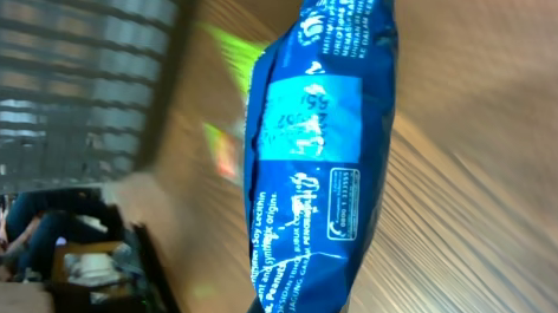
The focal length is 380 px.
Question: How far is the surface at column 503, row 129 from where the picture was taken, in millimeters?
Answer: About 203 mm from the camera.

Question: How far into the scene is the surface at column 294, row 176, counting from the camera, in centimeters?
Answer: 7.4 cm.

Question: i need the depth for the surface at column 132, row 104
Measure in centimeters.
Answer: The camera is 50.3 cm from the surface at column 132, row 104.

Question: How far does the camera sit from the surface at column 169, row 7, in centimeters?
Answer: It's 46.3 cm away.

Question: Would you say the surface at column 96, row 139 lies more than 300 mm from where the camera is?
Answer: Yes

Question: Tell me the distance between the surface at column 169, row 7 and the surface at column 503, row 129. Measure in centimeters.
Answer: About 39.4 cm.

